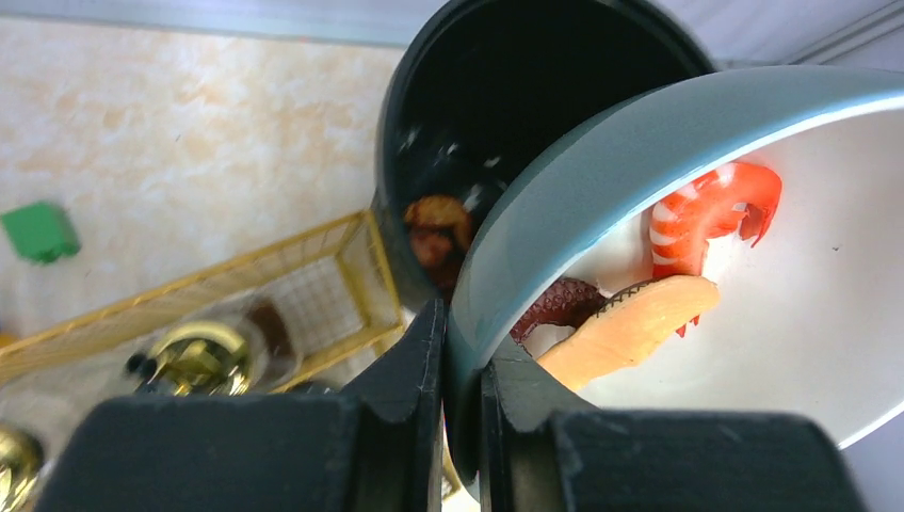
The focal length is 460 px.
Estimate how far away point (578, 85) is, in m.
0.357
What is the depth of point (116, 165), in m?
0.416
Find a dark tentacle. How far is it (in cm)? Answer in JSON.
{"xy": [560, 304], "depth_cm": 16.7}
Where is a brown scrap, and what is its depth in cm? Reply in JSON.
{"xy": [438, 229], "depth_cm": 48.1}
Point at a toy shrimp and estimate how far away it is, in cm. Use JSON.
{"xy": [709, 213], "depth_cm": 16.2}
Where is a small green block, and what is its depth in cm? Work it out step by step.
Position in the image: (39, 233)
Edge pixels: (30, 204), (51, 263)
Apparent size = √((51 - 30)² + (263 - 204)²) = 63 px
True size ≈ 5.1 cm
Distance = focal length · true size / apparent size = 460 · 5.1 / 63 = 37.2 cm
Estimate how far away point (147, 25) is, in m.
0.438
